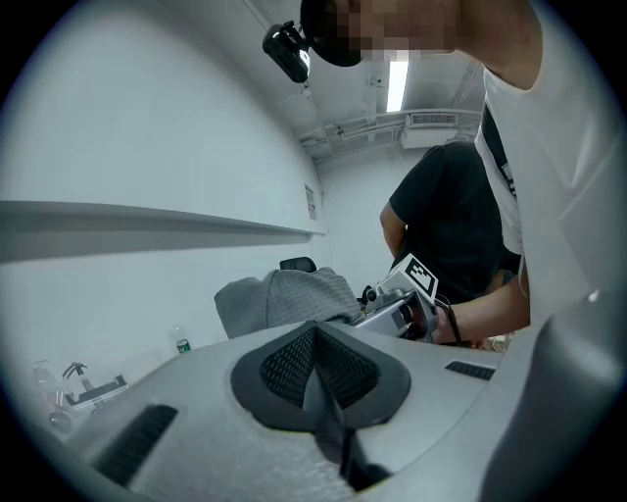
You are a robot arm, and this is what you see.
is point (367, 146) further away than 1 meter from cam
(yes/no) Yes.
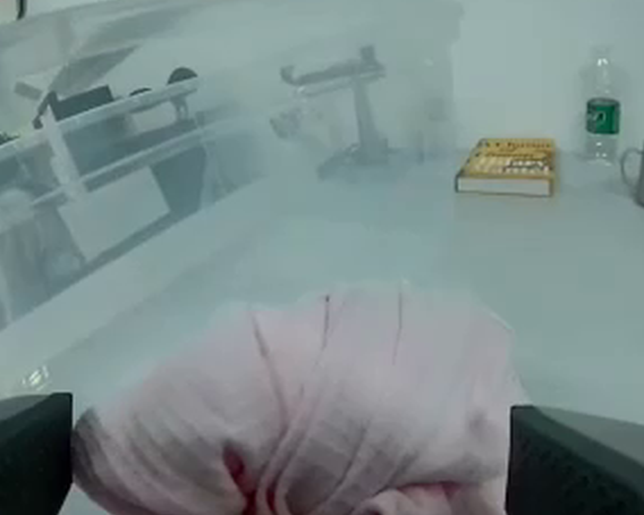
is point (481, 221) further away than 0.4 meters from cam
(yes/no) Yes.
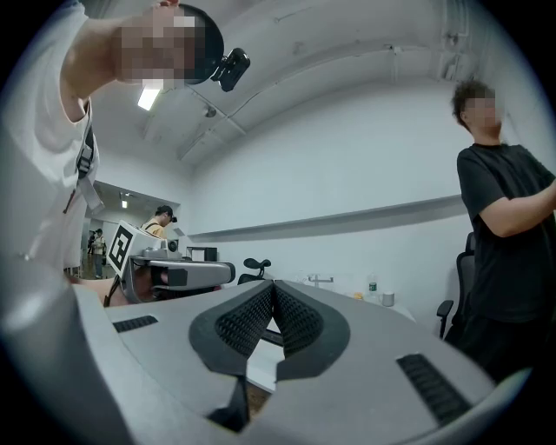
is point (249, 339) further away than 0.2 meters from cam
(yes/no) No.
